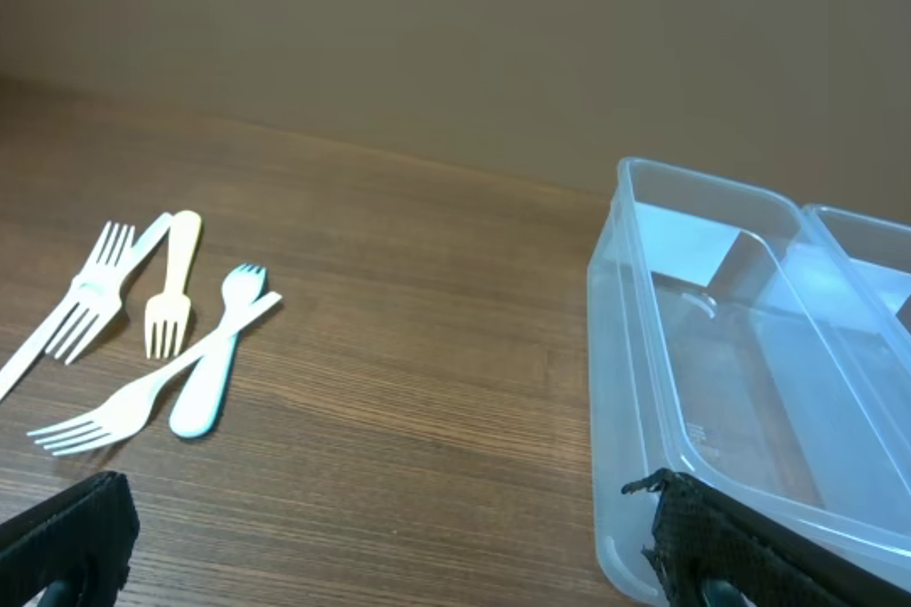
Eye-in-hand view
Report fingertip-to-container at (761, 393) range. I need it in centimetres. Roughly is fine.
38 cm
What forward distance along the approach axis separates the fingertips from the fork at (113, 422), in centimetres? Roughly is fine.
15 cm
For alignment with the fork at (113, 422), would you move the gripper left or right?
left
